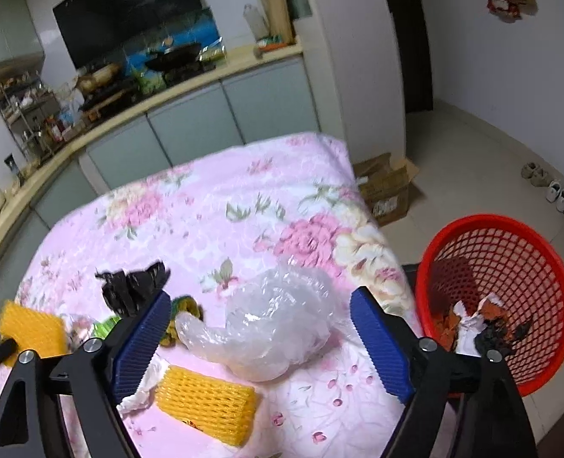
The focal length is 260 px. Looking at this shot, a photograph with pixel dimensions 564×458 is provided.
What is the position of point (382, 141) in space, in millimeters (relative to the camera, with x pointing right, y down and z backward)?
(454, -385, -1059)

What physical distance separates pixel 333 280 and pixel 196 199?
0.245 meters

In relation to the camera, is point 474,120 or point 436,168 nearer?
point 436,168

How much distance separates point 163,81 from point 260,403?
1522mm

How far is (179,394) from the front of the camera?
158 millimetres

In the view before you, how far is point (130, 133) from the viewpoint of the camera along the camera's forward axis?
3.257 feet

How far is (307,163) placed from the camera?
0.373 metres

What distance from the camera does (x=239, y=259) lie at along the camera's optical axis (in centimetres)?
26.9

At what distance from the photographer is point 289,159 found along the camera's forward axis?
395 mm

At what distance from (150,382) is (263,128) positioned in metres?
1.164

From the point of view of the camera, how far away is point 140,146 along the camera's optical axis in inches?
41.27

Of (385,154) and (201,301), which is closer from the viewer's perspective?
(201,301)

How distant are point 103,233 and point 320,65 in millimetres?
947

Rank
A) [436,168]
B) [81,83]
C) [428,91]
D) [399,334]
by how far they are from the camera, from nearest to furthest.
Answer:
[399,334] < [81,83] < [436,168] < [428,91]

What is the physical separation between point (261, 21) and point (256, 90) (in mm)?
595

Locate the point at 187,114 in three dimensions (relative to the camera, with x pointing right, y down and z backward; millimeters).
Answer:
(-412, -510, -1025)

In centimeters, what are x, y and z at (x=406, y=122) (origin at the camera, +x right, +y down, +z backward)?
(102.1, -84.2, -181.2)

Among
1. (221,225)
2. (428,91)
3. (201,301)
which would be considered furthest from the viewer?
(428,91)

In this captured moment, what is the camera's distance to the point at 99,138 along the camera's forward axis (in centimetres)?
95.5

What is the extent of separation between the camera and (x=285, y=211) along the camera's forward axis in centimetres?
30.6

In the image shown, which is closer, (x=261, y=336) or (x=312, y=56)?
(x=261, y=336)

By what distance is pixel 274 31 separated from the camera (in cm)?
104.6

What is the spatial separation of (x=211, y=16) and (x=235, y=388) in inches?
68.61
